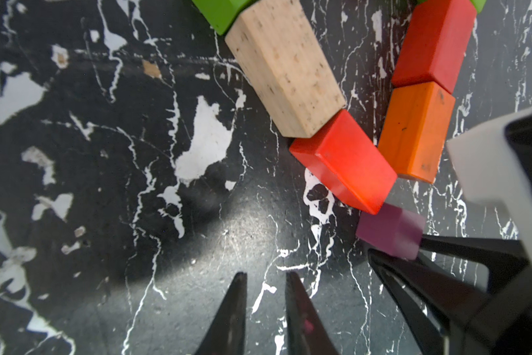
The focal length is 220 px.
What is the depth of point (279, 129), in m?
0.131
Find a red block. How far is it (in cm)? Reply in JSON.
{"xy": [441, 25], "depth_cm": 14.2}
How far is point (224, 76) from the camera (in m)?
0.117
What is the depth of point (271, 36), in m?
0.096
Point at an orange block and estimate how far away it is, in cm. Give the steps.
Position in the image: (421, 104)
Endpoints: (402, 177), (426, 82)
Apparent size = sqrt((426 - 402)^2 + (177 - 82)^2) = 98 px
Real size: about 6.0 cm
Depth = focal length * real size / apparent size = 220 * 6.0 / 98 = 13.5 cm
